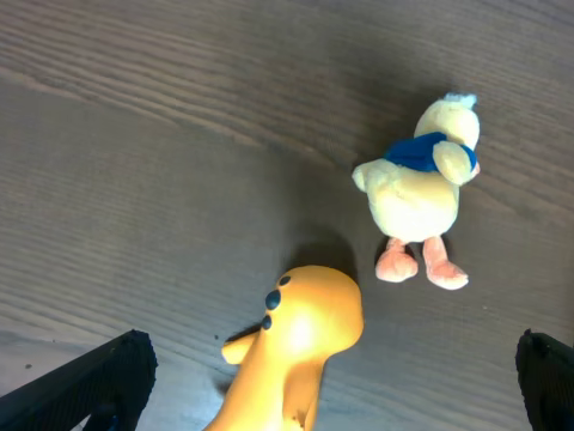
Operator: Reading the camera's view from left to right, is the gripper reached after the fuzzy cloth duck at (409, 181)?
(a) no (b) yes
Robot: (a)
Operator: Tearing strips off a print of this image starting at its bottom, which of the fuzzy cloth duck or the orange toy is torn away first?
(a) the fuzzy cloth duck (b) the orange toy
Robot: (b)
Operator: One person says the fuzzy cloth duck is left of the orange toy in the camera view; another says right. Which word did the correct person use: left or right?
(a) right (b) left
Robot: (a)
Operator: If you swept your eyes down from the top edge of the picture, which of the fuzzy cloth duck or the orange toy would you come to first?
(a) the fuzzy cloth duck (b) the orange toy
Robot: (a)
